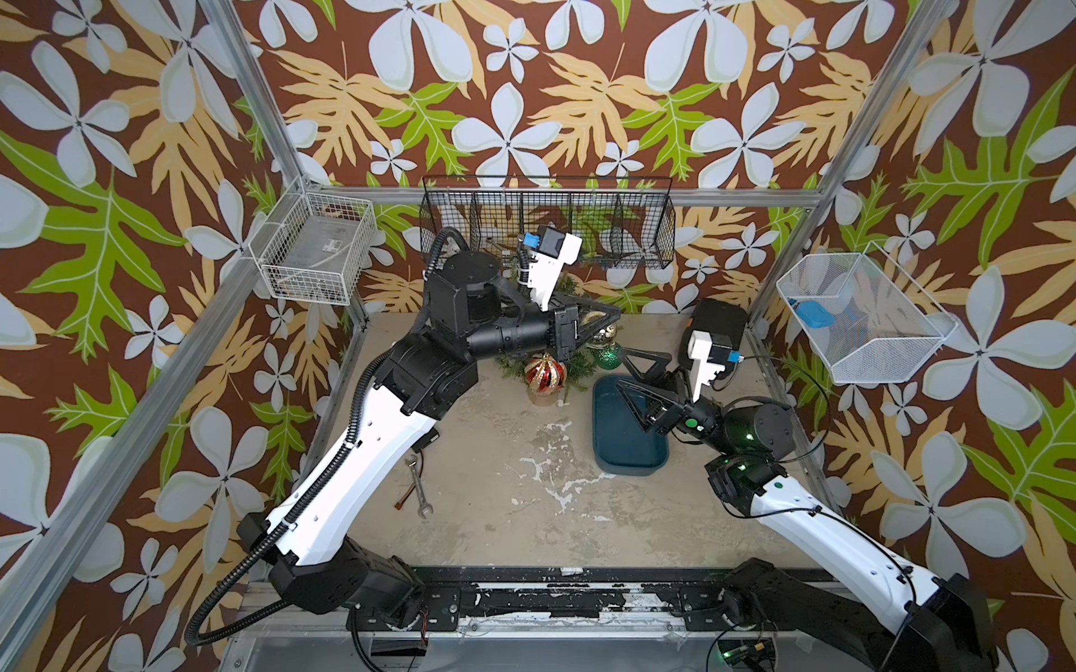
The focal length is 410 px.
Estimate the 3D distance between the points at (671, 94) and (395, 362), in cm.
76.0
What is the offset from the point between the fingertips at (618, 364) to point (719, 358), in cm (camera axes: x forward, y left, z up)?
-5.3, -11.8, 0.8
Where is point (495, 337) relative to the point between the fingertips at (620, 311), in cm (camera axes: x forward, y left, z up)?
-5.5, 15.0, -3.6
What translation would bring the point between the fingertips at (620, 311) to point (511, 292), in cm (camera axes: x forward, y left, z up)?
-11.2, 12.9, 0.6
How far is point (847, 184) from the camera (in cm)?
90.9
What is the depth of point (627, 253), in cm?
111.5
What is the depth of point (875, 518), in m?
0.822
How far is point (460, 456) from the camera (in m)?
0.947
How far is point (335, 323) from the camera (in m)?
1.145
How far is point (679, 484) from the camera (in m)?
0.916
